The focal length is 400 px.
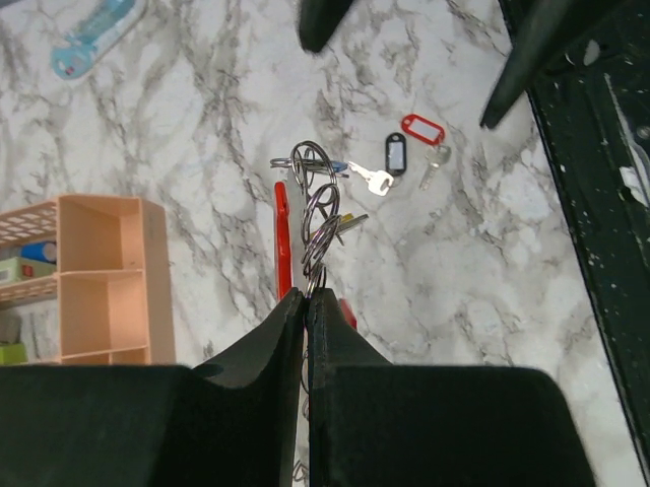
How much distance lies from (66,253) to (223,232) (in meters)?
0.156

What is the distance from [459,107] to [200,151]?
0.976 feet

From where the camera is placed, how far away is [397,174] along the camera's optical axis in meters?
0.411

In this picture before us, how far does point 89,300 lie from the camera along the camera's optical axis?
0.413m

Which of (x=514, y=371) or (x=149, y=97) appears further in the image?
(x=149, y=97)

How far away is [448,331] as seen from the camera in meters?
0.376

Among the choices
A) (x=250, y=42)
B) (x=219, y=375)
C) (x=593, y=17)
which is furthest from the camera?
(x=250, y=42)

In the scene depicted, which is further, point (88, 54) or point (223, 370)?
point (88, 54)

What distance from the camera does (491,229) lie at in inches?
15.05

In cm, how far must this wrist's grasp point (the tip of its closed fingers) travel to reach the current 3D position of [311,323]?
4.0

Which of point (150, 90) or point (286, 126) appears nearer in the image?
point (286, 126)

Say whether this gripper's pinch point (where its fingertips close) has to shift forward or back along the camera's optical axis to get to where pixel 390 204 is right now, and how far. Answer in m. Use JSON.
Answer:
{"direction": "forward", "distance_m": 0.261}

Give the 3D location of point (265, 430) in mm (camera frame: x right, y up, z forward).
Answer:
(-9, -25, 54)

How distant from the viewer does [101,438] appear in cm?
3.0

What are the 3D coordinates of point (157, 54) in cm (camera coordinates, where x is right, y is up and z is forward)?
(-22.4, 25.5, 51.6)

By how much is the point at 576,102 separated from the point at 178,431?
0.460 m

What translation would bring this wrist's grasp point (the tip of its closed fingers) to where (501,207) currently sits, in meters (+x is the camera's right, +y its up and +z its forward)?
(0.174, 0.059, 0.235)

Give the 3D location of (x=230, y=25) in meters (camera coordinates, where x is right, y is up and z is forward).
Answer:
(-0.124, 0.280, 0.496)

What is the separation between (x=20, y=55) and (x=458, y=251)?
671 millimetres

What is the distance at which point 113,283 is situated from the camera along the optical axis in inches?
17.46

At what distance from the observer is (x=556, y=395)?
0.032 meters

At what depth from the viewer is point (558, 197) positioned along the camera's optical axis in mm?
373

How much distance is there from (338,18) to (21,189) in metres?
0.573

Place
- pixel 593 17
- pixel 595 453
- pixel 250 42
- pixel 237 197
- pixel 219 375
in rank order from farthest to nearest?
1. pixel 250 42
2. pixel 237 197
3. pixel 595 453
4. pixel 593 17
5. pixel 219 375

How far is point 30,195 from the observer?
52.7cm

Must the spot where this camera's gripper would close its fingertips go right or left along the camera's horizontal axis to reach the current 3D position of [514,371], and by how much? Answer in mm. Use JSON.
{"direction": "right", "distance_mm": 23}

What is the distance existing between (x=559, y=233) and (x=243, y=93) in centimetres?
37.6
